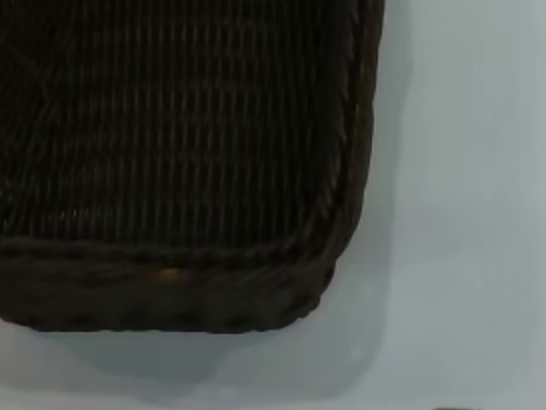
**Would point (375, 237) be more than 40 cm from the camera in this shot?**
yes

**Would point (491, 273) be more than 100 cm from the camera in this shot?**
no

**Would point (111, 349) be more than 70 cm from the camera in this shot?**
no

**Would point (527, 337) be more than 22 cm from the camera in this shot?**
yes

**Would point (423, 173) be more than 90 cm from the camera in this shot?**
no

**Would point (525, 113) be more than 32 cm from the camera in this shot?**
yes

